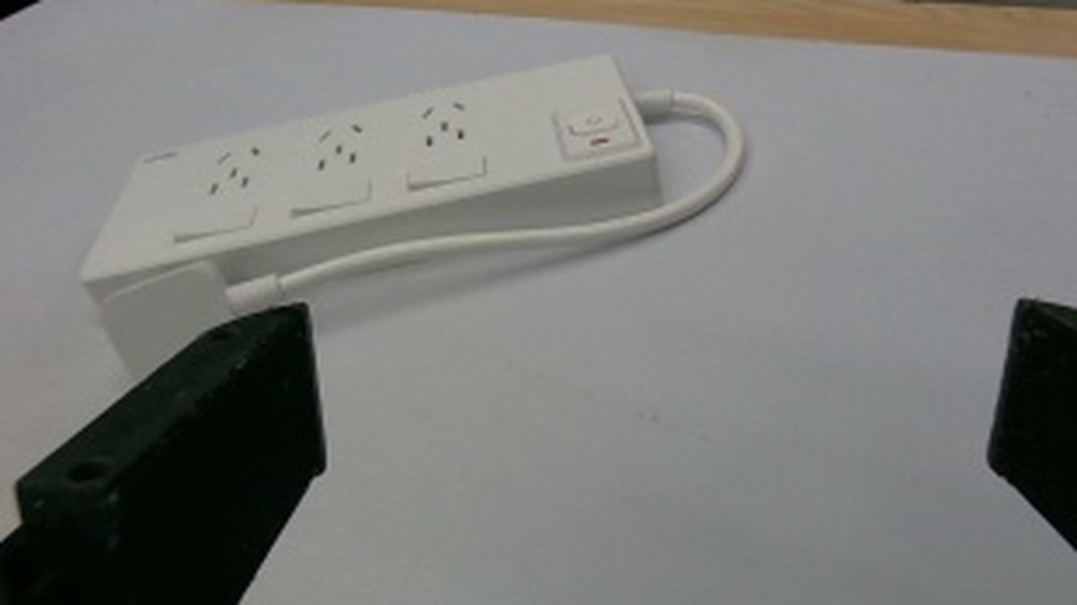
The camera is 17.4 cm above the work surface.
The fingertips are 9.2 cm off the work surface.
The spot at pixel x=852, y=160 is 0.0 cm above the work surface.
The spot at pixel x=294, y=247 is 2.0 cm above the work surface.
